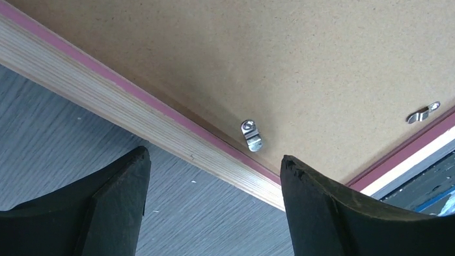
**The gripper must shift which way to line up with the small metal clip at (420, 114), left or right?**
Right.

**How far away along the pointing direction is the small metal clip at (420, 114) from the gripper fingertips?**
About 0.042m.

